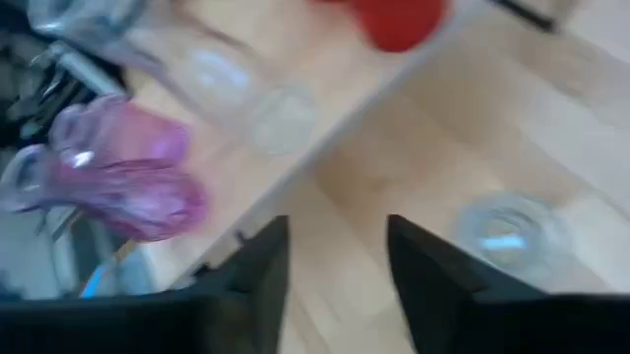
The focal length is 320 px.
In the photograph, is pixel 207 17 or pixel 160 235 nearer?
pixel 160 235

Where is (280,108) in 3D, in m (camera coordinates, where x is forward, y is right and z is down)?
(0.253, -0.027, -0.054)

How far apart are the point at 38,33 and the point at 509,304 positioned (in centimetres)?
73.6

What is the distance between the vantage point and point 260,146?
0.832ft

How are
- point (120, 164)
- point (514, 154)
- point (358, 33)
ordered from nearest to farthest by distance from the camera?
point (120, 164) → point (358, 33) → point (514, 154)

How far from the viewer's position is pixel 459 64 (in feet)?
1.117

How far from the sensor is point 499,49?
1.066 feet

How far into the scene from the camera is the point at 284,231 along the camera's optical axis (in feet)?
0.298

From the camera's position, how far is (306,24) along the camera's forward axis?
0.848ft

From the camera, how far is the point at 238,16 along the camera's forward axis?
0.972ft

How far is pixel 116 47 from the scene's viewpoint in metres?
0.132

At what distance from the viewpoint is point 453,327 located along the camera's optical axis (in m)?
0.065

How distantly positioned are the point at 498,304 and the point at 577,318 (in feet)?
0.048

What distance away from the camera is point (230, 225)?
9.87 inches

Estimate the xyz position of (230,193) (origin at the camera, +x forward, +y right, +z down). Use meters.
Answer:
(0.257, -0.067, 0.012)

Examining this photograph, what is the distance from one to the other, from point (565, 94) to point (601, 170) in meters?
0.074

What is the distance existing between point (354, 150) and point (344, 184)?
0.041 meters

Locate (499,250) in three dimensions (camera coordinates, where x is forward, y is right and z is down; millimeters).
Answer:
(288, 166, 65)

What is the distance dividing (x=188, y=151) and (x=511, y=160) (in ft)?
0.974

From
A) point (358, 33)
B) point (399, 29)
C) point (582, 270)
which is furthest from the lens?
point (582, 270)

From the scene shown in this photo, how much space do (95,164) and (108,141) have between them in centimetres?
1.9

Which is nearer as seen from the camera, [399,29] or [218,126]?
[399,29]

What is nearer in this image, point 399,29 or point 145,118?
point 399,29
